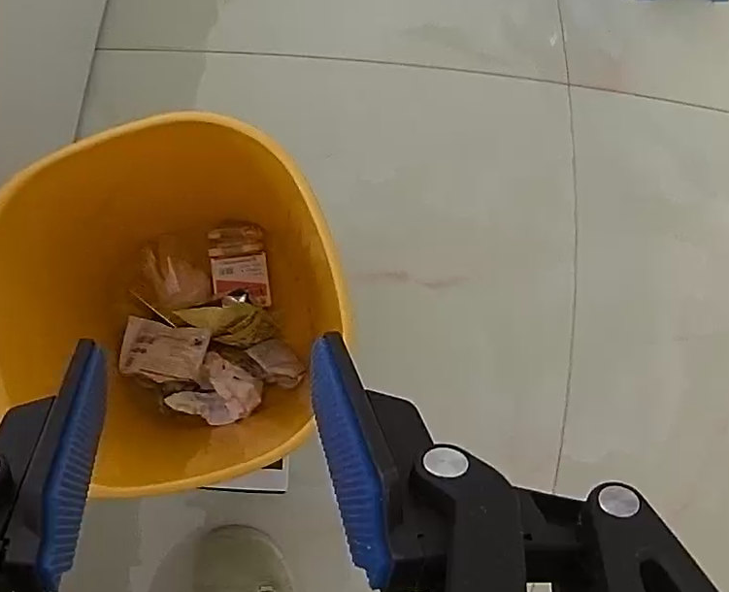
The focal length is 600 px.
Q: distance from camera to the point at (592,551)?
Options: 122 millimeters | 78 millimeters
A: 78 millimeters
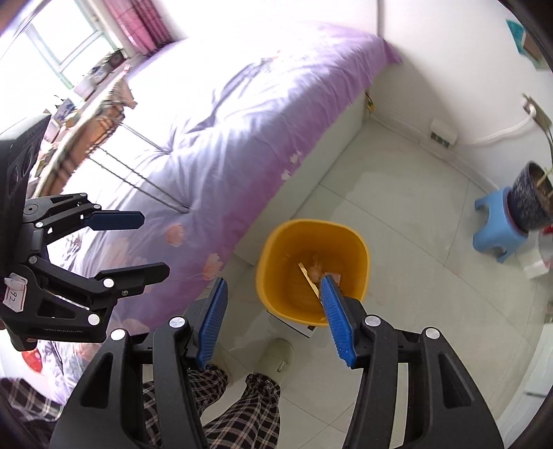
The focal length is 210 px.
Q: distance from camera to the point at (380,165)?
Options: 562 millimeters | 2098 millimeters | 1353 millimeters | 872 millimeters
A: 872 millimeters
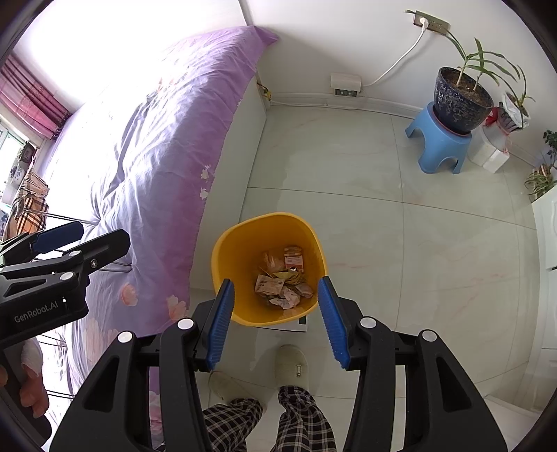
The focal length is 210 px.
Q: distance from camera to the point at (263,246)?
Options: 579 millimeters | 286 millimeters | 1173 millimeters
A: 579 millimeters
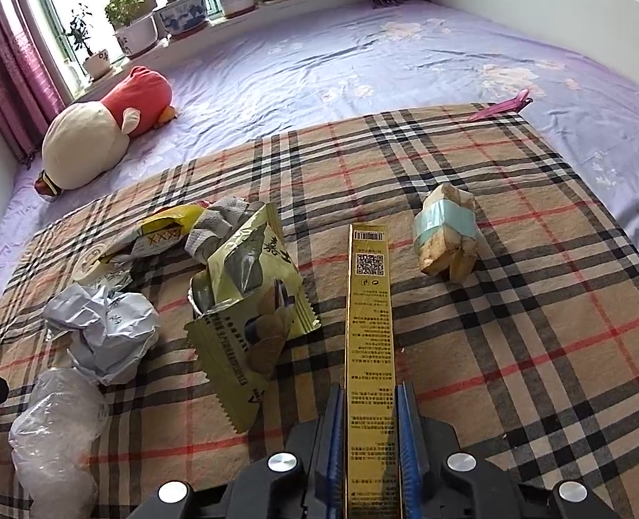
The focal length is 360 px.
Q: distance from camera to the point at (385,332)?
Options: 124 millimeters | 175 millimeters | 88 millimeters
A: 124 millimeters
